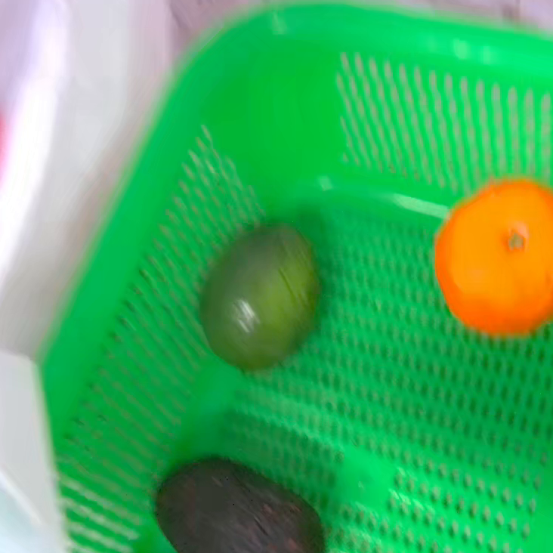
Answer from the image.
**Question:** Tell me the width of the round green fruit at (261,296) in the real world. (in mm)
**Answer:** 62 mm

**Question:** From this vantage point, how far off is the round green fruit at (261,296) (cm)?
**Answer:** 24.2 cm

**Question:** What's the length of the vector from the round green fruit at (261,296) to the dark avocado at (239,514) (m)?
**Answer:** 0.092 m

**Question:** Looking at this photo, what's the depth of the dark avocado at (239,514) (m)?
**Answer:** 0.221 m

